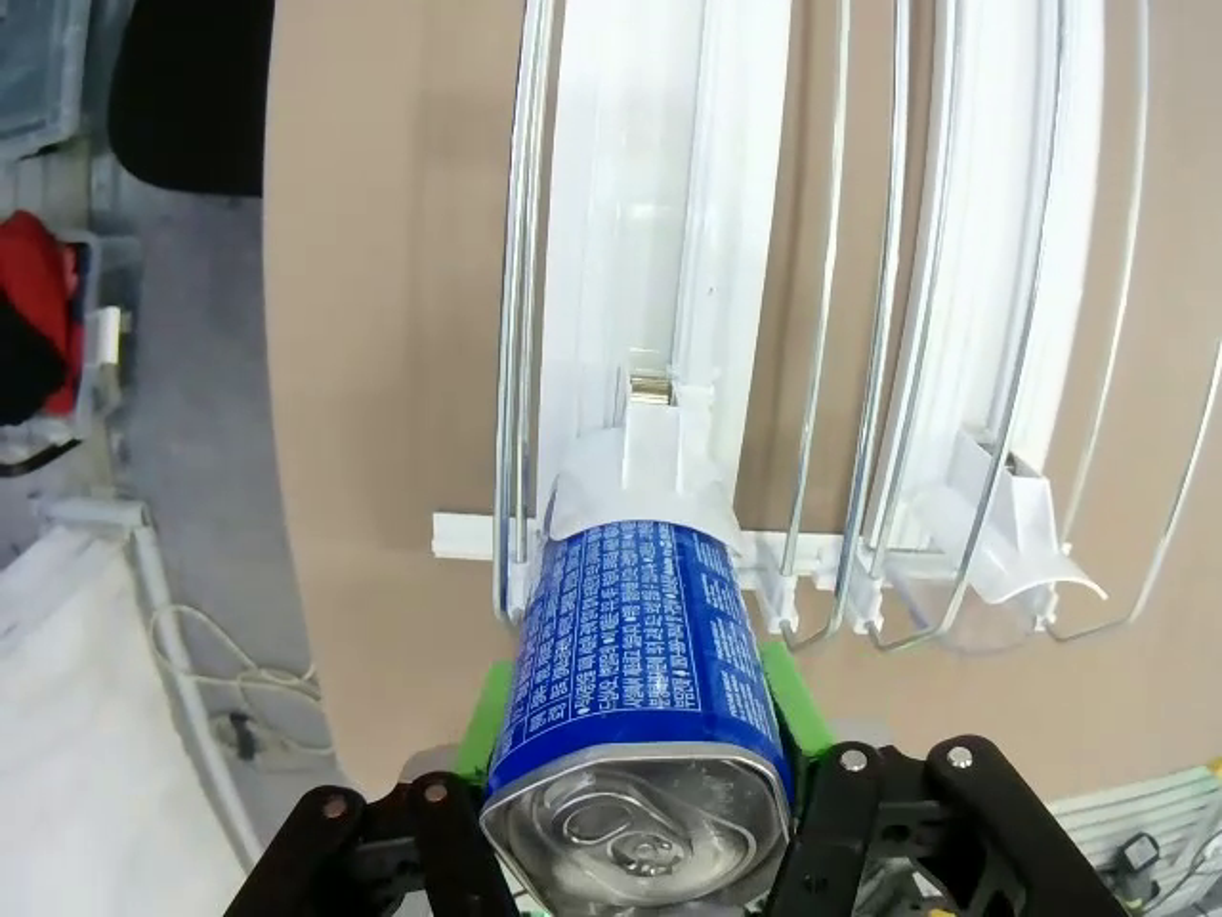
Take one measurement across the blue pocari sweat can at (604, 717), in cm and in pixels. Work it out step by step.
Physical size: about 4.2 cm
Edge pixels: (506, 717), (774, 717)
Size in pixels = 774 - 506 = 268 px
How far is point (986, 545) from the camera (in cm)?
18.9
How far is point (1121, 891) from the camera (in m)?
0.54
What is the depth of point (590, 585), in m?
0.13
